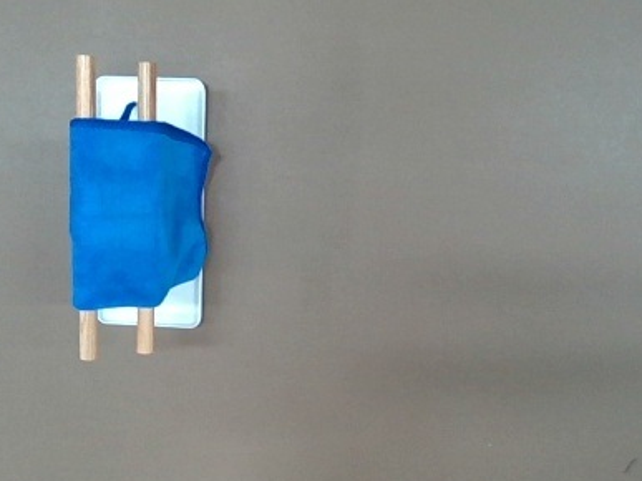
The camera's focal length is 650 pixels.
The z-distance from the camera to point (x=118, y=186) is 507 mm.
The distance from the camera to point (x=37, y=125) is 629 mm.
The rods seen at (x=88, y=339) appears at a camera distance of 522 mm.
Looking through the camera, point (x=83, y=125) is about 492 mm away.
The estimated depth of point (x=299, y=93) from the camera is 628 mm.
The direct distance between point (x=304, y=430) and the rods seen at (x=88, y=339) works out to 249 mm.
